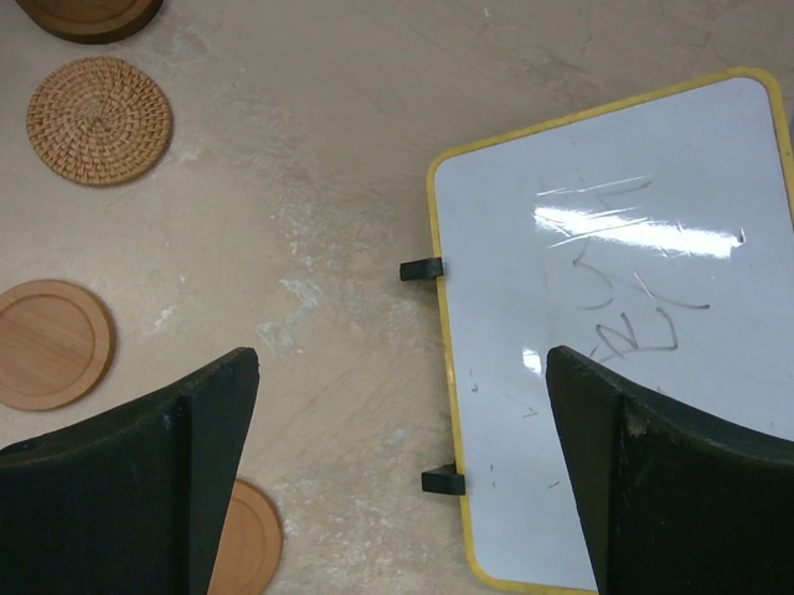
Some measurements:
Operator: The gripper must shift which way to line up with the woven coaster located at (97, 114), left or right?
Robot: left
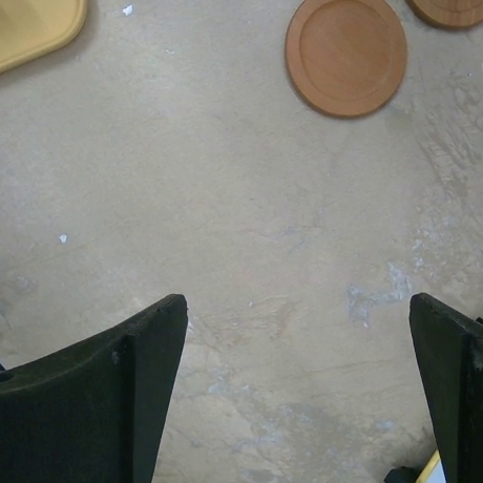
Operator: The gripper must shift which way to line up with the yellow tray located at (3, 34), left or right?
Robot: left
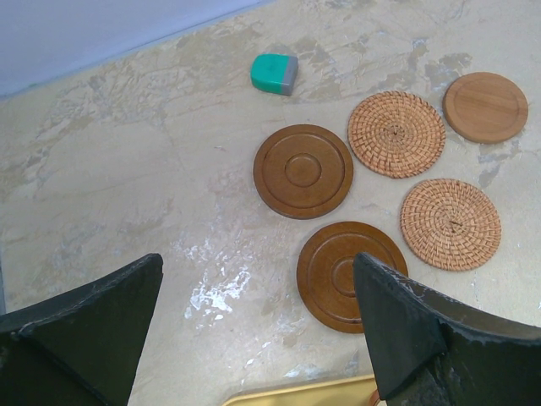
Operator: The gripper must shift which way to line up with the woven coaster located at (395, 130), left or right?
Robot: right
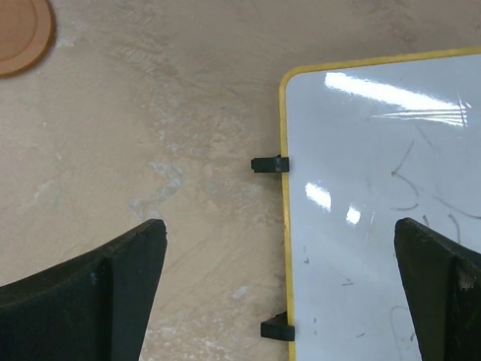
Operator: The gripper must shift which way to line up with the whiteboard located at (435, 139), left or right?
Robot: right
